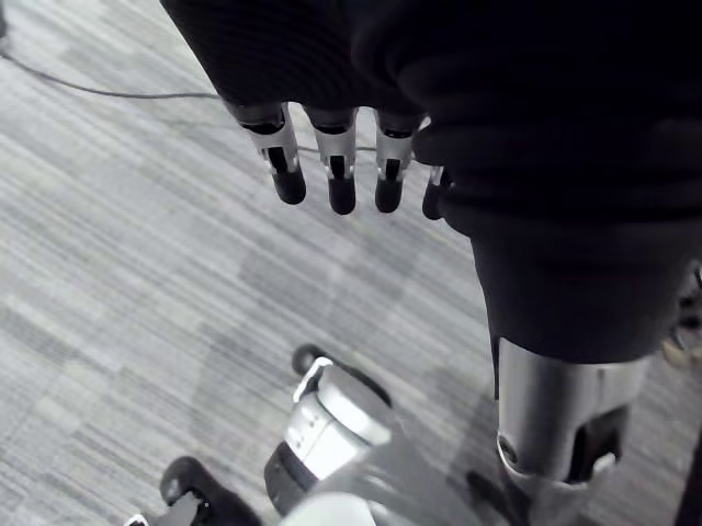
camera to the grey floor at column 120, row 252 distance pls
575 mm
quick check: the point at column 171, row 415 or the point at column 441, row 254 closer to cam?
the point at column 171, row 415
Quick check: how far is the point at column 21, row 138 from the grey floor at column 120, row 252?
277 mm
